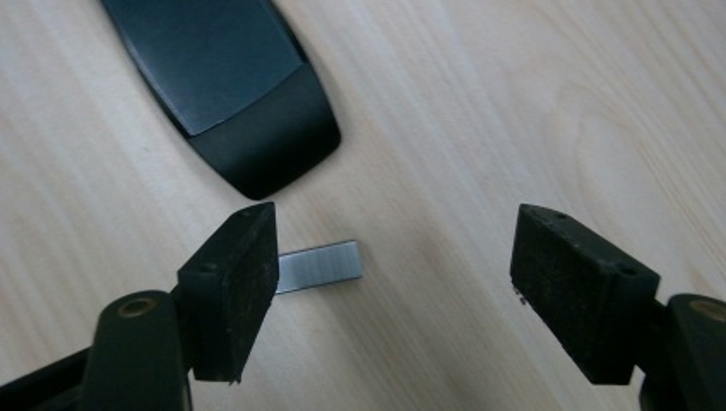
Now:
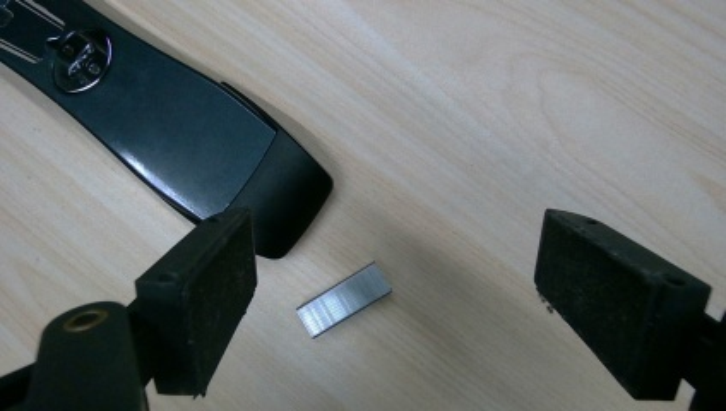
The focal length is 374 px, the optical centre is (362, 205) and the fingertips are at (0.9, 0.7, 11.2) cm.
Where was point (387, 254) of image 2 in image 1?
[369, 236]
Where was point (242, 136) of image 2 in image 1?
[264, 51]
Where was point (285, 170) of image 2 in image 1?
[297, 107]
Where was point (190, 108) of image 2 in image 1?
[215, 0]
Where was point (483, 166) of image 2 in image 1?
[498, 184]
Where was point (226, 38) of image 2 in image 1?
out of view
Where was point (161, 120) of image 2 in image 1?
[177, 2]
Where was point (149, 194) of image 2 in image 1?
[131, 78]
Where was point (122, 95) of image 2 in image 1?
out of view
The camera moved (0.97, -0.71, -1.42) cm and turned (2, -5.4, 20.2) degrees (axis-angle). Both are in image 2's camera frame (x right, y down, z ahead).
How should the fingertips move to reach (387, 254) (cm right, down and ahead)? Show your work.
Same point in image 1: (369, 236)
Lens distortion: small
Corrected for the turn = (369, 236) rotated by (-2, 5.4, -20.2) degrees = (417, 239)
Disparity in x = 417 - 387 = 30 px
Pixels from centre = 417 - 362 = 55 px
Depth = (focal length · move right - pixels from centre · move ahead) / disparity = (374 · 0.97 - 55 · (-1.42)) / 30 = (362.78 - (-78.1)) / 30 = 440.88 / 30 = 14.7 cm
Right of the camera = (x - centre x) · depth / focal length = (387 - 362) · 14.7 / 374 = 1.0 cm
Down from the camera = (y - centre y) · depth / focal length = (254 - 205) · 14.7 / 374 = 1.9 cm
Offset = (right, down, depth) - fingertips = (1.0, 1.9, 14.7) - (0.9, 0.7, 11.2) = (0.1, 1.2, 3.5) cm
Between the fingers? no
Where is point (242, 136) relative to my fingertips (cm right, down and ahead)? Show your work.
Same point in image 1: (264, 51)
Lens distortion: small
Corrected for the turn = (264, 51) rotated by (-2, 5.4, -20.2) degrees = (258, 105)
Disparity in y = 105 - 136 = -31 px
Pixels from centre = 105 - 205 = -100 px
Depth = (focal length · move down - pixels from centre · move ahead) / disparity = (374 · (-0.71) - (-100) · (-1.42)) / (-31) = (-265.54 - 142) / (-31) = -407.54 / (-31) = 13.1 cm
Right of the camera = (x - centre x) · depth / focal length = (242 - 362) · 13.1 / 374 = -4.2 cm
Down from the camera = (y - centre y) · depth / focal length = (136 - 205) · 13.1 / 374 = -2.4 cm
Offset = (right, down, depth) - fingertips = (-4.2, -2.4, 13.1) - (0.9, 0.7, 11.2) = (-5.1, -3.1, 1.9) cm
Between the fingers? no
